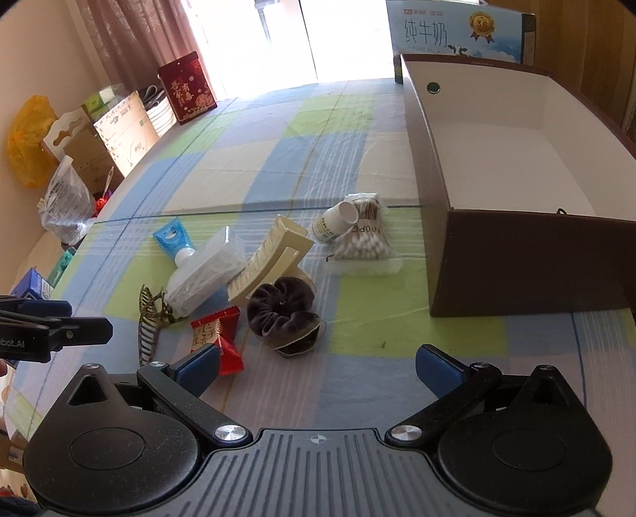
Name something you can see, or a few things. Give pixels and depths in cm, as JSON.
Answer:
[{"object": "brown cardboard box", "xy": [519, 261], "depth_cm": 16.1}]

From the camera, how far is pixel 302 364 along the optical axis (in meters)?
0.231

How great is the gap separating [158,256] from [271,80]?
164.1 cm

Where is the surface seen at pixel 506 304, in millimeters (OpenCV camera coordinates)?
(150, 35, 203)

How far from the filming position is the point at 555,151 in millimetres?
338

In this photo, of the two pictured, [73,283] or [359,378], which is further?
[73,283]

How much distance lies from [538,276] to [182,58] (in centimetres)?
76.2

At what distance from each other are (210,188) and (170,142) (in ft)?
0.986

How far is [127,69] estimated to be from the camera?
52.98 inches

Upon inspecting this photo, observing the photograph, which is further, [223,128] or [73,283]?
[223,128]

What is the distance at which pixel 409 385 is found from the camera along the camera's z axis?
20.3cm

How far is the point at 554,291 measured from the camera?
7.06 inches

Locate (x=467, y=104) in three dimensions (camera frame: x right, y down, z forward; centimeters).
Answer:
(23.3, -24.5, 38.4)

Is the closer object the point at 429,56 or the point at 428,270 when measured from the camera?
the point at 428,270

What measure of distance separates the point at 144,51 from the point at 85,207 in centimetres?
103.8

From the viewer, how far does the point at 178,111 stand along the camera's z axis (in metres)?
0.624

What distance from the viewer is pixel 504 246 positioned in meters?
0.154

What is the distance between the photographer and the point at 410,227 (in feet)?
1.001
